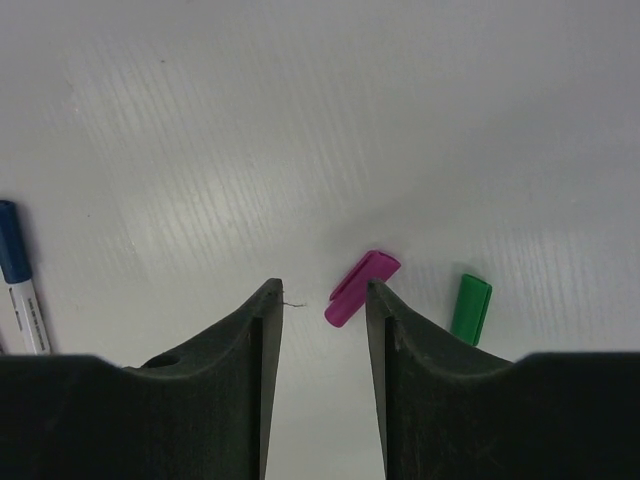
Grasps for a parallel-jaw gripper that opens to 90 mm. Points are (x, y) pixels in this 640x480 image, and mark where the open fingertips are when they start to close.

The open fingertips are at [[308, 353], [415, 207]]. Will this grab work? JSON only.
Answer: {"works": true}

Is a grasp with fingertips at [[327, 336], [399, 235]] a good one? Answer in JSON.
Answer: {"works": true}

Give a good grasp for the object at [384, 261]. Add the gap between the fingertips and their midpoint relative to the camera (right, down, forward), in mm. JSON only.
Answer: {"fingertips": [[318, 334], [401, 230]], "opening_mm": 65, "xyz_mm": [14, 18, 181]}

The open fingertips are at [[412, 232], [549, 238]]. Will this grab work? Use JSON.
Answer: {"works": false, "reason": "misses"}

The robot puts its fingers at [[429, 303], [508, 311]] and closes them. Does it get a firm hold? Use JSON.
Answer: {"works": true}

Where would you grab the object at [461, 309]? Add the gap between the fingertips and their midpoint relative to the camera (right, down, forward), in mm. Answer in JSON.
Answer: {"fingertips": [[429, 297], [511, 310]], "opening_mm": 36, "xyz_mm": [65, 26, 176]}

